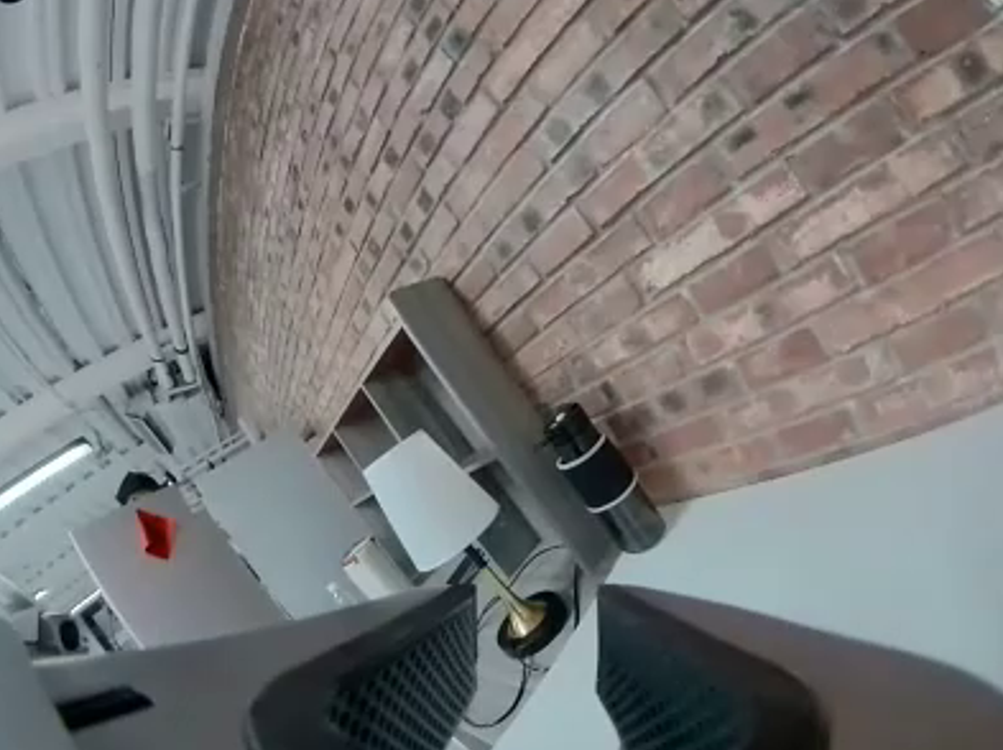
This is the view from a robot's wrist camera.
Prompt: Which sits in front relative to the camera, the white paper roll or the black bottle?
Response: Between the white paper roll and the black bottle, the one more in the foreground is the black bottle.

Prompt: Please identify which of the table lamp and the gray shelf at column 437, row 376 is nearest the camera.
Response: The table lamp and the gray shelf at column 437, row 376 differ in depth, and the closer of them is the table lamp.

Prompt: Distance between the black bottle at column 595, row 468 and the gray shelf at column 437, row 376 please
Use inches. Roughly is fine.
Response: The Euclidean distance from the black bottle at column 595, row 468 to the gray shelf at column 437, row 376 measures 11 inches.

